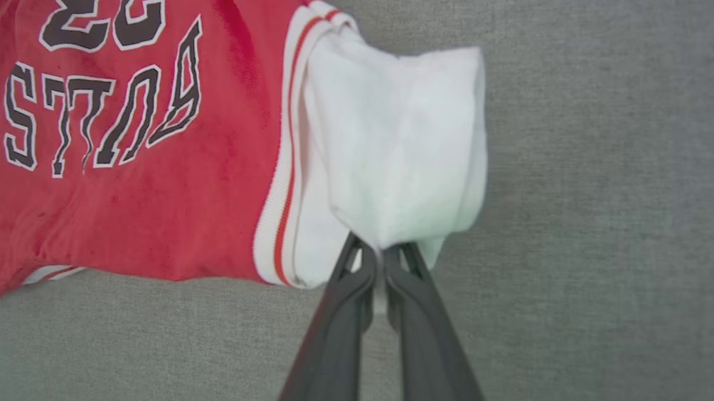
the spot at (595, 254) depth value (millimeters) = 135
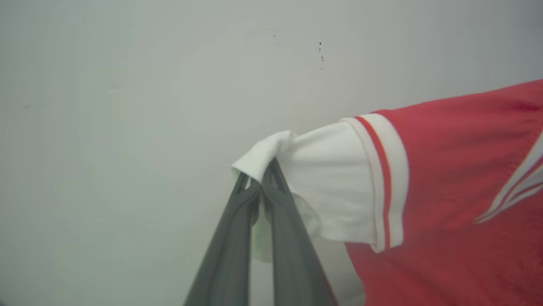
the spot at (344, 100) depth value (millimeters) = 411
